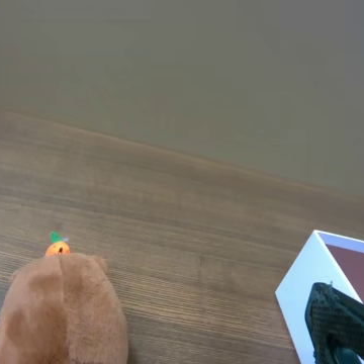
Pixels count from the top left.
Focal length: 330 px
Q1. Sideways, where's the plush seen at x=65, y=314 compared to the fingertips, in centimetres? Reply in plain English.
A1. Laterally, the plush seen at x=65, y=314 lies away from the gripper tips by 5.1 centimetres to the left.

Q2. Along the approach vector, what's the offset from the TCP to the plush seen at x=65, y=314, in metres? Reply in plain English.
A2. In the gripper's forward direction, the gap from the tips to the plush seen at x=65, y=314 measures 0.069 metres.

